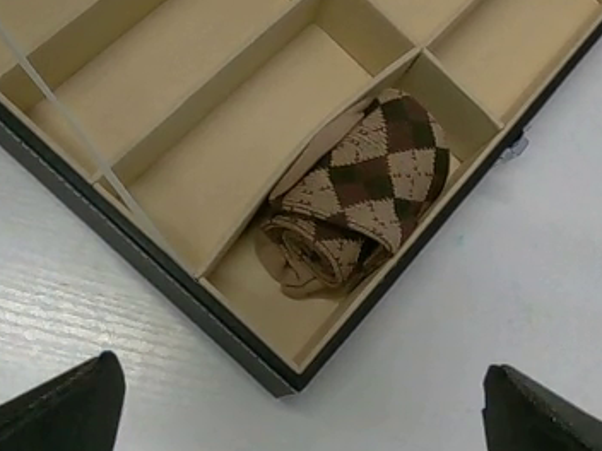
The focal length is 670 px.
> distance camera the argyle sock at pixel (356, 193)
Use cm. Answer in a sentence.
Judging by eye, the argyle sock at pixel (356, 193) is 30.1 centimetres from the camera.
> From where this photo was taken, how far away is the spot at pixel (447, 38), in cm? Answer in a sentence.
Seen from the camera, the spot at pixel (447, 38) lies at a depth of 39.6 centimetres.
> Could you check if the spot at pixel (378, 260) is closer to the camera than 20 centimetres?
No.
